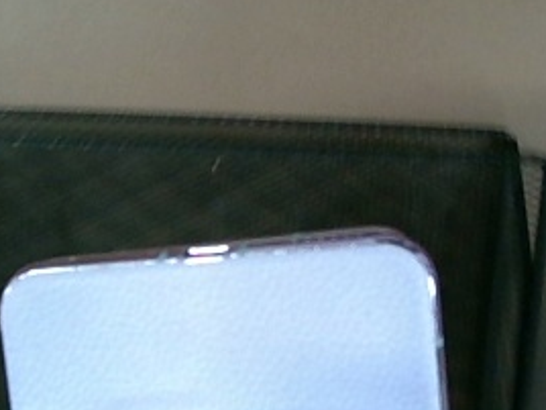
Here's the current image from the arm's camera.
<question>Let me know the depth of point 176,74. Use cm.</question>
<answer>Relative to the camera, point 176,74 sits at a depth of 33.5 cm.</answer>
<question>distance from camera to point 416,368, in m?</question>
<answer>Point 416,368 lies at roughly 0.125 m from the camera.</answer>
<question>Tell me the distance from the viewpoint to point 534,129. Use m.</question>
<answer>The depth of point 534,129 is 0.337 m.</answer>
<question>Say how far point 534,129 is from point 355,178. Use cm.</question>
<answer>Measured in 3D, the distance from point 534,129 to point 355,178 is 8.0 cm.</answer>
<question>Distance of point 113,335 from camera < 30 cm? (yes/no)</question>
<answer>Yes.</answer>
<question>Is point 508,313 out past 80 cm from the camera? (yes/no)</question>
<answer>No.</answer>
